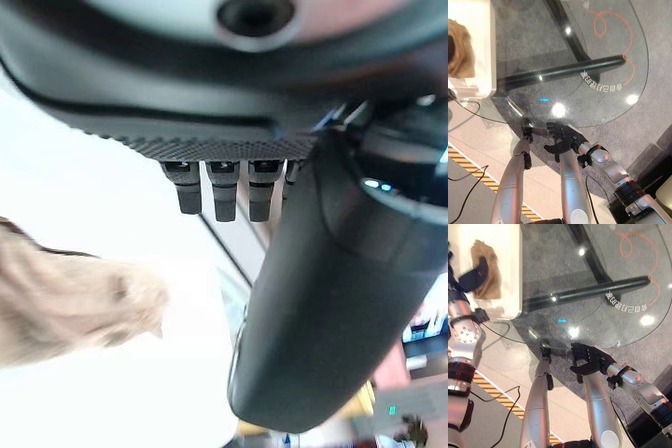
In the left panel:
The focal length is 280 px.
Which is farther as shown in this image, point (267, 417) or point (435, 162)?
point (267, 417)

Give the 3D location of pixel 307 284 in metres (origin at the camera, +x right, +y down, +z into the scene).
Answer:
(0.019, 0.013, 0.062)

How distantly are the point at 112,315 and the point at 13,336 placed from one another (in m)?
0.081

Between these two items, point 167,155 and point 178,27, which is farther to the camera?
point 167,155

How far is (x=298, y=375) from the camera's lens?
0.075m

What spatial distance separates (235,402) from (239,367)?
14 mm

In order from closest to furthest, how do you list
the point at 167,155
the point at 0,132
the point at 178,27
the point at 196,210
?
1. the point at 178,27
2. the point at 167,155
3. the point at 196,210
4. the point at 0,132

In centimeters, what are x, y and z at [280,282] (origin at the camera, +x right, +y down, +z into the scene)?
(1.4, 1.5, 7.0)

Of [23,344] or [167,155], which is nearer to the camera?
[167,155]

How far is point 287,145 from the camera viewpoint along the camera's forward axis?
7.3 cm

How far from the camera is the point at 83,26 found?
4.4 centimetres

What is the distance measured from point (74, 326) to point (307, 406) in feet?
0.606

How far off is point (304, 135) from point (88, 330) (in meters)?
0.221

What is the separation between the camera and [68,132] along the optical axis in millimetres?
292

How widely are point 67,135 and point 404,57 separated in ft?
1.033

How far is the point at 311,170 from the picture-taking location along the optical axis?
6.2cm

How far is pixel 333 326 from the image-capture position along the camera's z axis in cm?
6.3

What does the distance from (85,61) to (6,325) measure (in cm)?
17.9

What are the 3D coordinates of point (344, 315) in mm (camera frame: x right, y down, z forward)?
(27, 20, 61)

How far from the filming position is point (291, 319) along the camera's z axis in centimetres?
6.8

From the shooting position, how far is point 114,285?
0.257 m

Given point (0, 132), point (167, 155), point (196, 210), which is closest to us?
point (167, 155)

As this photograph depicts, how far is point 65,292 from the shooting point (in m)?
0.207
